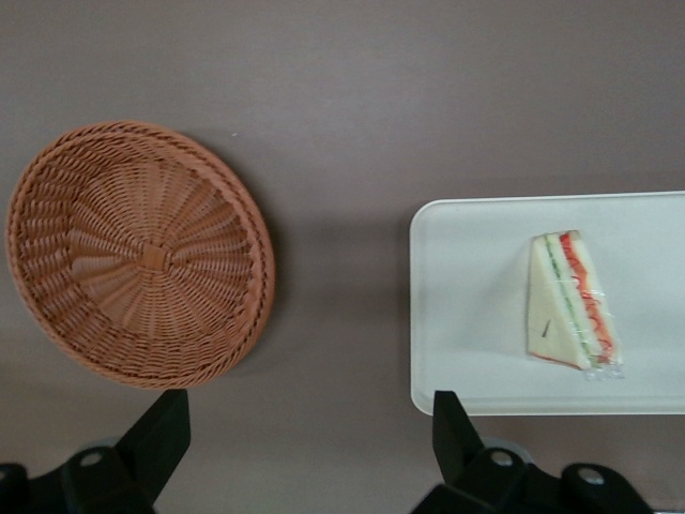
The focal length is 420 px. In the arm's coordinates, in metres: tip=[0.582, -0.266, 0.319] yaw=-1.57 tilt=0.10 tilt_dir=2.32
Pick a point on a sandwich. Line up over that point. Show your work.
Sandwich: at (572, 301)
Where the gripper would land: (352, 244)
Error right in the image ≈ 0.220 m
Error up in the image ≈ -0.045 m
Image right, in the arm's axes = (cos(yaw), sin(yaw)) = (cos(-1.57), sin(-1.57)) = (0.001, -1.000)
Image up, in the arm's axes = (-sin(yaw), cos(yaw)) = (1.000, 0.001)
Move = error right × image right + error up × image up = 0.220 × (0.001, -1.000) + (-0.045) × (1.000, 0.001) = (-0.045, -0.220) m
New position = tip + move = (0.582, -0.266) + (-0.045, -0.220) = (0.537, -0.486) m
Distance to move = √((-0.045)² + (-0.220)²) = 0.225 m
Already lined up (within 0.02 m)? 0.225 ≥ 0.02, so no
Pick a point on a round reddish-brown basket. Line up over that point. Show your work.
Round reddish-brown basket: at (140, 253)
Where the gripper would land: (352, 244)
Error right in the image ≈ -0.241 m
Error up in the image ≈ -0.008 m
Image right, in the arm's axes = (cos(yaw), sin(yaw)) = (cos(-1.57), sin(-1.57)) = (0.001, -1.000)
Image up, in the arm's axes = (-sin(yaw), cos(yaw)) = (1.000, 0.001)
Move = error right × image right + error up × image up = -0.241 × (0.001, -1.000) + (-0.008) × (1.000, 0.001) = (-0.008, 0.241) m
New position = tip + move = (0.582, -0.266) + (-0.008, 0.241) = (0.574, -0.025) m
Distance to move = √((-0.008)² + 0.241²) = 0.241 m
Already lined up (within 0.02 m)? 0.241 ≥ 0.02, so no
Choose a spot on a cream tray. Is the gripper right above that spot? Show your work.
Cream tray: at (472, 322)
Where the gripper would land: (352, 244)
Error right in the image ≈ 0.140 m
Error up in the image ≈ -0.093 m
Image right, in the arm's axes = (cos(yaw), sin(yaw)) = (cos(-1.57), sin(-1.57)) = (0.001, -1.000)
Image up, in the arm's axes = (-sin(yaw), cos(yaw)) = (1.000, 0.001)
Move = error right × image right + error up × image up = 0.140 × (0.001, -1.000) + (-0.093) × (1.000, 0.001) = (-0.093, -0.140) m
New position = tip + move = (0.582, -0.266) + (-0.093, -0.140) = (0.489, -0.406) m
Distance to move = √((-0.093)² + (-0.140)²) = 0.168 m
Lined up (within 0.02 m)? 0.168 ≥ 0.02, so no
